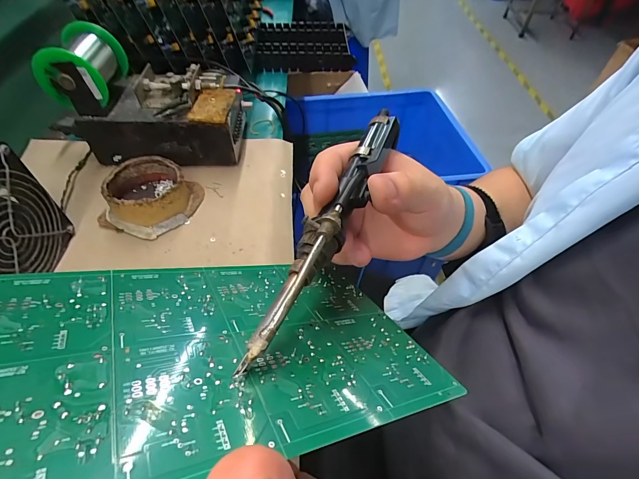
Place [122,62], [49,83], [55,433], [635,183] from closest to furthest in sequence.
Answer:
[55,433], [635,183], [49,83], [122,62]

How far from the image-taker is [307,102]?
1.001m

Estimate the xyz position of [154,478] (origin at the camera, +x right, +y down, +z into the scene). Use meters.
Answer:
(-0.049, 0.071, 0.101)

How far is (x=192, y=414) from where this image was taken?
0.123m

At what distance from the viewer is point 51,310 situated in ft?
0.509

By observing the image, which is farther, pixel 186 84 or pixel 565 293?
pixel 186 84

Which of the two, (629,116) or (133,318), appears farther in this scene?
(629,116)

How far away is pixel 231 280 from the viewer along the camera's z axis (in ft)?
0.706

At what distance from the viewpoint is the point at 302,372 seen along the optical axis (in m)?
0.155

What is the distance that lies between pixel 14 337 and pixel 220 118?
317 millimetres

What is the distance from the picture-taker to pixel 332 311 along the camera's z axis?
0.687 ft

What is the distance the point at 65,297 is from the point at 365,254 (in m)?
0.162

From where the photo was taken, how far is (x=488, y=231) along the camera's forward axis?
0.325 metres

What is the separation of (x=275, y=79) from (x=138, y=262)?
0.414 m

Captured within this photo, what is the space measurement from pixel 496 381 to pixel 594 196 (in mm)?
146

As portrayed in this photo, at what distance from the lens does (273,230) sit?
1.300 ft

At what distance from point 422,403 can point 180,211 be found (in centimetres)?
32.8

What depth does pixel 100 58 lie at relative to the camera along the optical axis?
1.378 ft

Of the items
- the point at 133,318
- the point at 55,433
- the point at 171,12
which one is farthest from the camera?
the point at 171,12

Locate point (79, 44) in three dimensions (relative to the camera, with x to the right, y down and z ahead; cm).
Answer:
(-28.8, -23.4, 40.9)

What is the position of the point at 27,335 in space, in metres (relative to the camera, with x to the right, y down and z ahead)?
(-0.119, 0.039, 0.139)

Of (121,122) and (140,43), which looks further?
(140,43)

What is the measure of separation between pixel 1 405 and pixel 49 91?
406 millimetres
